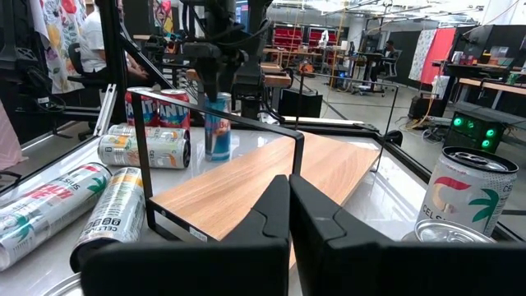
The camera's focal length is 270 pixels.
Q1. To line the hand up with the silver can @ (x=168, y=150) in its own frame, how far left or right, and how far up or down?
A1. left: 18.0 cm, down: 12.0 cm

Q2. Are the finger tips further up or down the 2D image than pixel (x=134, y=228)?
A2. up

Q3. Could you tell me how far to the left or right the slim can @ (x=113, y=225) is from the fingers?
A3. left: 16.2 cm

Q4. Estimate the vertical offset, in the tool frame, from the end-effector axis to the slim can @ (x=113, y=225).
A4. down: 11.4 cm

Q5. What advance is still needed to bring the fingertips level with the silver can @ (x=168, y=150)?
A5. 35.5 cm

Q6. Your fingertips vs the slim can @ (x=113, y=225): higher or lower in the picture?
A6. higher

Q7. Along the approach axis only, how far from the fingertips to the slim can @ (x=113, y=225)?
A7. 12.8 cm

